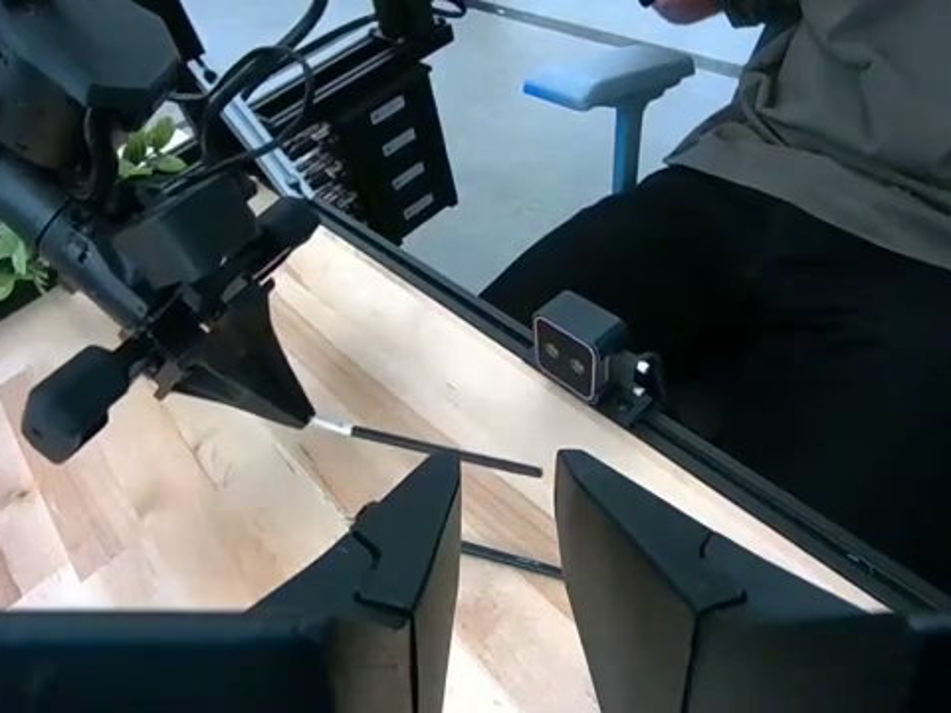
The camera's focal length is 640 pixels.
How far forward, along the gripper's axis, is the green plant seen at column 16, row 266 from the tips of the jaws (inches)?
12.7 inches
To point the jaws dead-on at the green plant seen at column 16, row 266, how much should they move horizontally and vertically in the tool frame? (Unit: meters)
left 0.302 meters / down 0.029 meters
